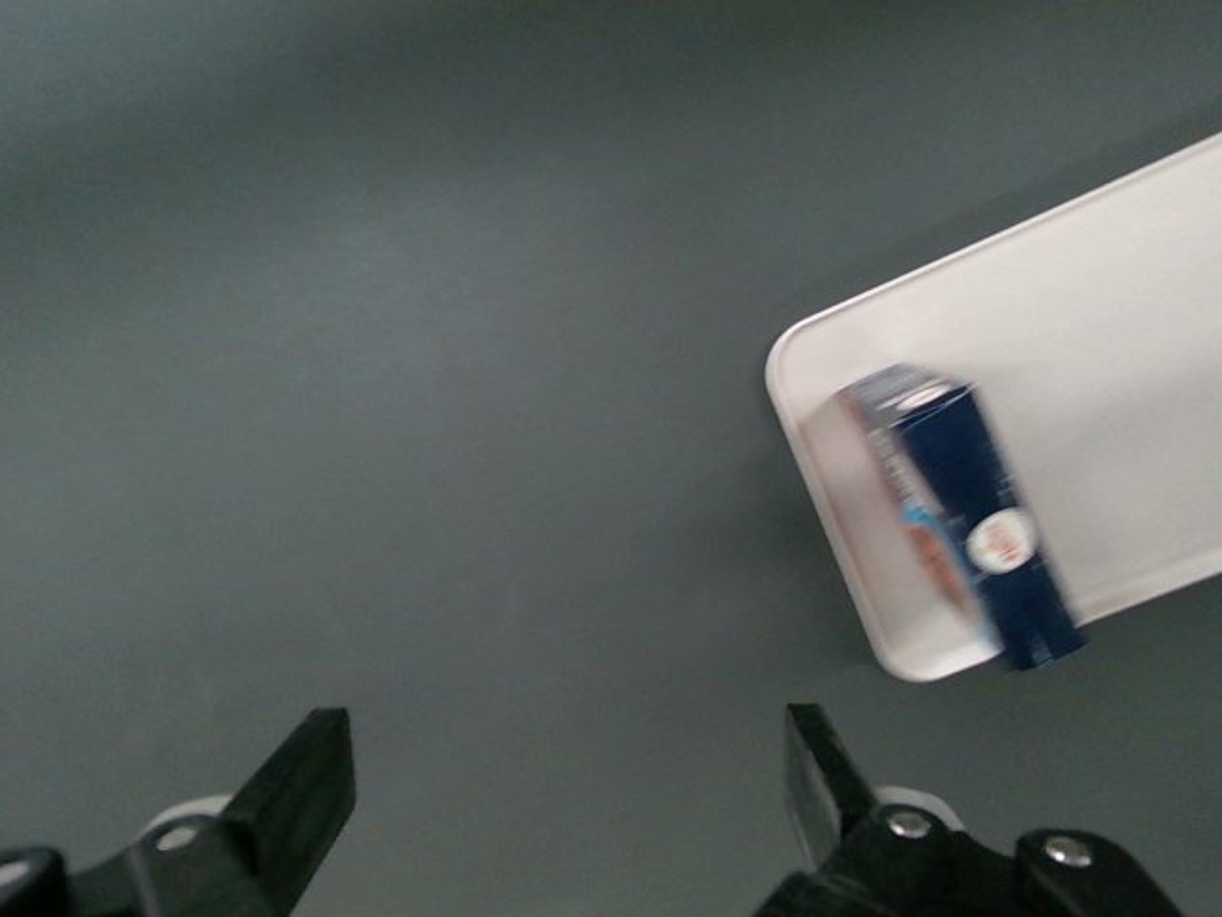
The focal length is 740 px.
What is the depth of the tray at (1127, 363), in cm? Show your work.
Actual size ≈ 25.0 cm
Opposite edges: (985, 240), (1133, 603)
Size in pixels = √((1133 - 985)² + (603 - 240)²) = 392 px
Depth = focal length · actual size / size in pixels = 740 · 25.0 / 392 = 47.2 cm
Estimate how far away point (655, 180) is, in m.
0.436
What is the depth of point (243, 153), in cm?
44.4
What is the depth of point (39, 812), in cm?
52.3
